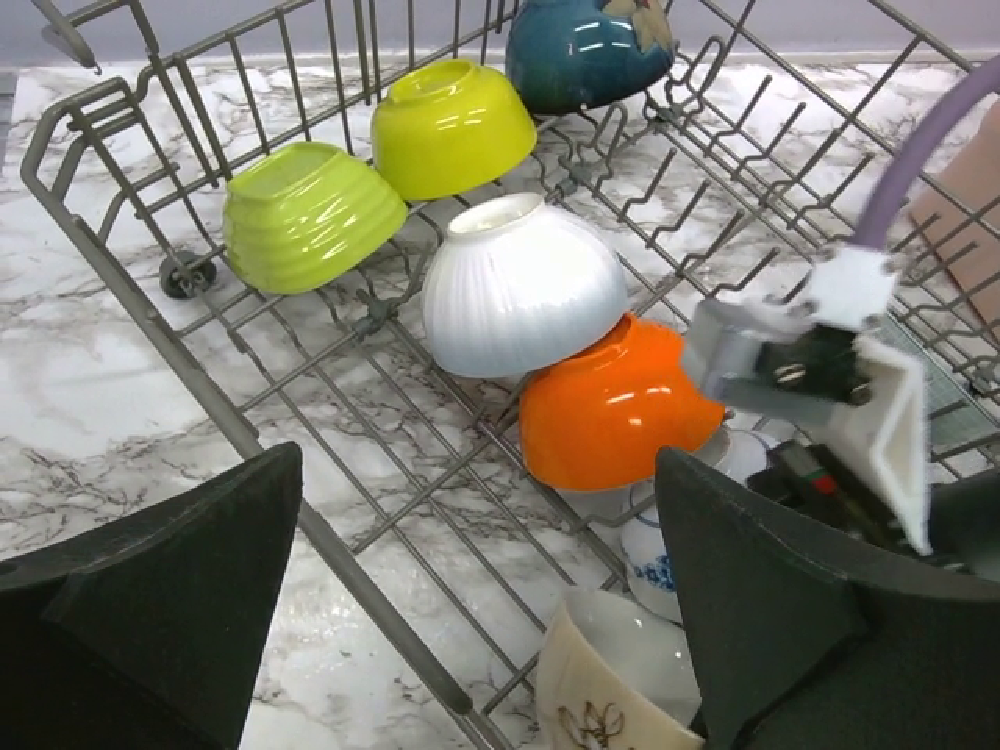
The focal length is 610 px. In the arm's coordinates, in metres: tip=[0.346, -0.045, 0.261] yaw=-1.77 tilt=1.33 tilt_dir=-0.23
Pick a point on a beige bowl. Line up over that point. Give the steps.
Beige bowl: at (616, 686)
Going straight down, the gripper lands at: (441, 589)
Error right in the image ~ 0.061 m
Error up in the image ~ -0.051 m
Image right, in the arm's axes = (cos(yaw), sin(yaw)) = (cos(-1.77), sin(-1.77)) = (-0.198, -0.980)
Image up, in the arm's axes = (-sin(yaw), cos(yaw)) = (0.980, -0.198)
Move = error right * image right + error up * image up = 0.061 * (-0.198, -0.980) + (-0.051) * (0.980, -0.198) = (-0.062, -0.050) m
Target = tip + move = (0.346, -0.045) + (-0.062, -0.050) = (0.284, -0.095) m
Length of the move = sqrt((-0.062)**2 + (-0.050)**2) = 0.080 m
Lined up before moving (within 0.02 m)? 0.080 >= 0.02, so no
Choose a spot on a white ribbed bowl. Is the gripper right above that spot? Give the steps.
White ribbed bowl: at (525, 282)
Going straight down, the gripper lands at: (441, 589)
Error right in the image ~ 0.031 m
Error up in the image ~ 0.127 m
Image right, in the arm's axes = (cos(yaw), sin(yaw)) = (cos(-1.77), sin(-1.77)) = (-0.198, -0.980)
Image up, in the arm's axes = (-sin(yaw), cos(yaw)) = (0.980, -0.198)
Move = error right * image right + error up * image up = 0.031 * (-0.198, -0.980) + 0.127 * (0.980, -0.198) = (0.118, -0.056) m
Target = tip + move = (0.346, -0.045) + (0.118, -0.056) = (0.464, -0.101) m
Length of the move = sqrt(0.118**2 + (-0.056)**2) = 0.131 m
Lined up (within 0.02 m)? 0.131 >= 0.02, so no
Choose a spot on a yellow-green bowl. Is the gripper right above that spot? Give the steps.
Yellow-green bowl: at (453, 128)
Going straight down, the gripper lands at: (441, 589)
Error right in the image ~ -0.009 m
Error up in the image ~ 0.247 m
Image right, in the arm's axes = (cos(yaw), sin(yaw)) = (cos(-1.77), sin(-1.77)) = (-0.198, -0.980)
Image up, in the arm's axes = (-sin(yaw), cos(yaw)) = (0.980, -0.198)
Move = error right * image right + error up * image up = -0.009 * (-0.198, -0.980) + 0.247 * (0.980, -0.198) = (0.244, -0.040) m
Target = tip + move = (0.346, -0.045) + (0.244, -0.040) = (0.590, -0.085) m
Length of the move = sqrt(0.244**2 + (-0.040)**2) = 0.247 m
Lined up (within 0.02 m)? 0.247 >= 0.02, so no
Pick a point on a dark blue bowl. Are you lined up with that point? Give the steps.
Dark blue bowl: at (578, 53)
Going straight down, the gripper lands at: (441, 589)
Error right in the image ~ 0.069 m
Error up in the image ~ 0.316 m
Image right, in the arm's axes = (cos(yaw), sin(yaw)) = (cos(-1.77), sin(-1.77)) = (-0.198, -0.980)
Image up, in the arm's axes = (-sin(yaw), cos(yaw)) = (0.980, -0.198)
Move = error right * image right + error up * image up = 0.069 * (-0.198, -0.980) + 0.316 * (0.980, -0.198) = (0.296, -0.130) m
Target = tip + move = (0.346, -0.045) + (0.296, -0.130) = (0.642, -0.175) m
Length of the move = sqrt(0.296**2 + (-0.130)**2) = 0.323 m
Lined up (within 0.02 m)? 0.323 >= 0.02, so no
